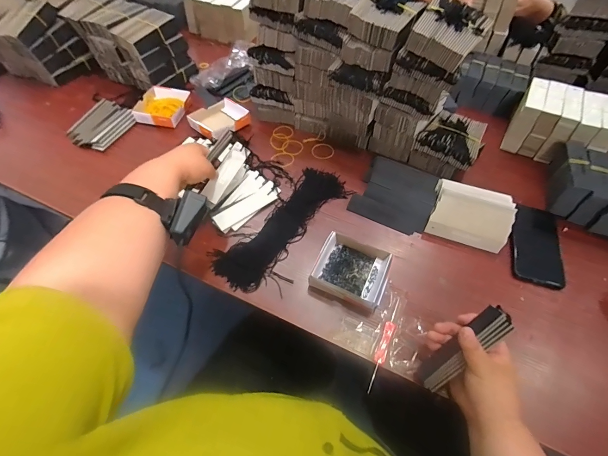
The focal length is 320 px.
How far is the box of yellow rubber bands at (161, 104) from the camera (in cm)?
76.9
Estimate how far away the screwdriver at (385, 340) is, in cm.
46.5
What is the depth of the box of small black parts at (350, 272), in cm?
52.2
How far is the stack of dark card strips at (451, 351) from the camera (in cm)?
40.1
